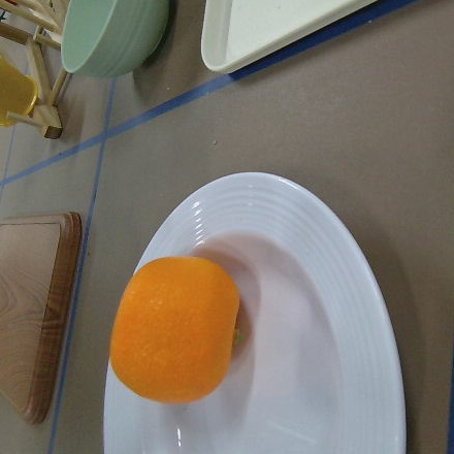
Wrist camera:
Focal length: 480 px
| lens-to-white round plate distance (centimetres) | 22.2 |
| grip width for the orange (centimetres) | 5.9 |
